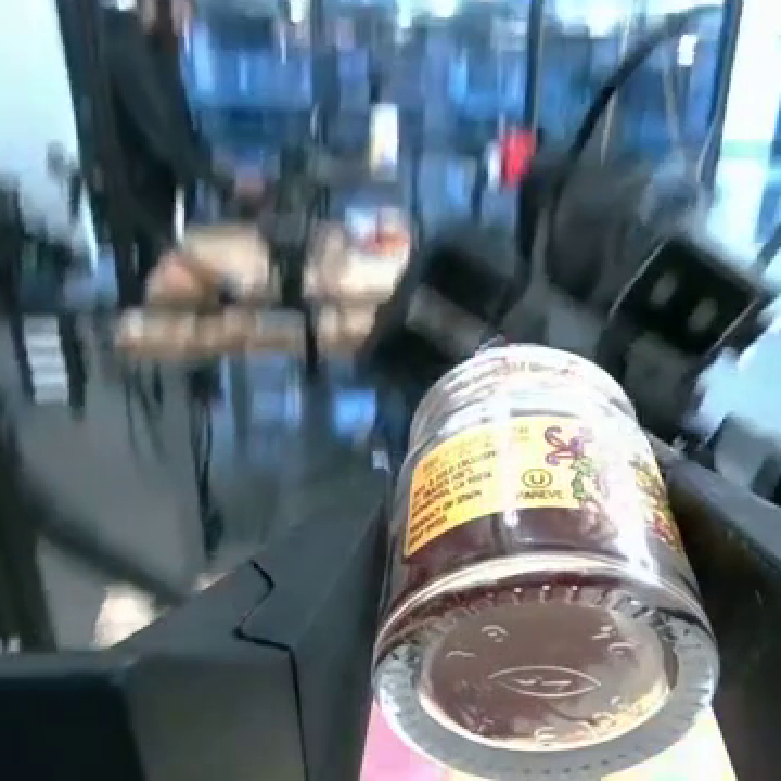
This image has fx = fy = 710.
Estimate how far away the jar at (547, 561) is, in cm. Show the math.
Physical size ≈ 3.5 cm
Edge pixels: (389, 561), (684, 561)
Size in the image = 684 - 389 = 295 px
Depth = focal length · physical size / size in the image = 710 · 3.5 / 295 = 8.4 cm
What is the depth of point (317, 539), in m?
0.081
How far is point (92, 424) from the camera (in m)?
2.695
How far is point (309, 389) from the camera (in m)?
2.885
